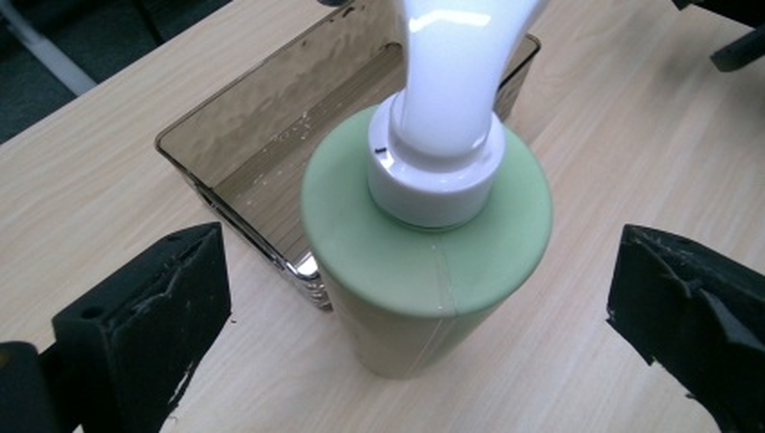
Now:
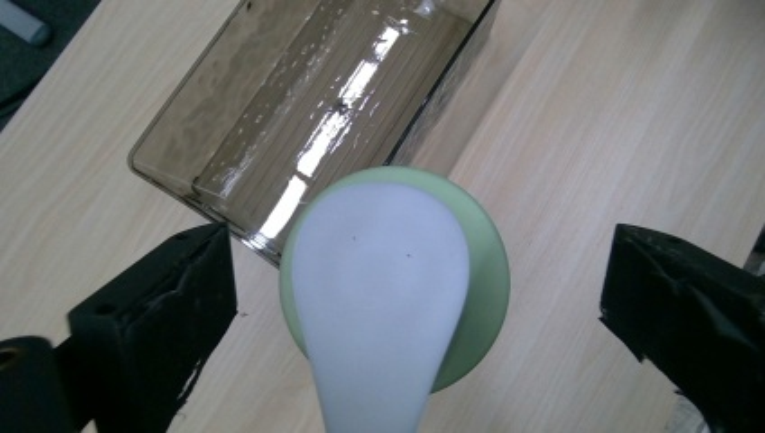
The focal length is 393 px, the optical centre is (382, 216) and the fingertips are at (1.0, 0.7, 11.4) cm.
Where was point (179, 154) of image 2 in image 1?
[204, 156]
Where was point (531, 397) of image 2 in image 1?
out of view
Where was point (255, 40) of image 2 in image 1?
[300, 78]
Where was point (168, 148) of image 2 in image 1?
[196, 146]
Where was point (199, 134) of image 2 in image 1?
[228, 144]
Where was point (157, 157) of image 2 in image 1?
[184, 149]
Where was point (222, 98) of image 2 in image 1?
[259, 118]
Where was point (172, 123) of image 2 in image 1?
[209, 120]
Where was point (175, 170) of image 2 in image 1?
[198, 170]
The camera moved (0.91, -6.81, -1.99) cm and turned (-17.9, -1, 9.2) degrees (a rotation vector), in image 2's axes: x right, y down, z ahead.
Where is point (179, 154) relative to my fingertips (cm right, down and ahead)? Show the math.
Same point in image 1: (204, 156)
Lens distortion: small
Without the rotation = (204, 156) rotated by (17.9, 1, -9.2) degrees = (178, 54)
Disparity in y = 54 - 154 = -100 px
Pixels from centre = 54 - 216 = -162 px
Depth = (focal length × move down - pixels from centre × move ahead) / disparity = (393 × (-6.81) - (-162) × (-1.99)) / (-100) = (-2676.33 - 322.38) / (-100) = -2998.71 / (-100) = 30.0 cm
Right of the camera = (x - centre x) × depth / focal length = (179 - 382) × 30.0 / 393 = -15.5 cm
Down from the camera = (y - centre y) × depth / focal length = (154 - 216) × 30.0 / 393 = -4.7 cm
From the fingertips = (right, down, depth) - fingertips = (-15.5, -4.7, 30.0) - (1.0, 0.7, 11.4) = (-16.5, -5.4, 18.6) cm
Would the fingertips close on that exact spot? no
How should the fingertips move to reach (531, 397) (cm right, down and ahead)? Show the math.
Same point in image 1: out of view, so can't triangulate
Depth by eye ≈ 29.2 cm
Right of the camera ≈ 11.1 cm
Down from the camera ≈ 13.6 cm
From the fingertips = (right, down, depth) - fingertips = (11.1, 13.6, 29.2) - (1.0, 0.7, 11.4) = (10.1, 12.9, 17.8) cm
Would the fingertips close on that exact spot? no
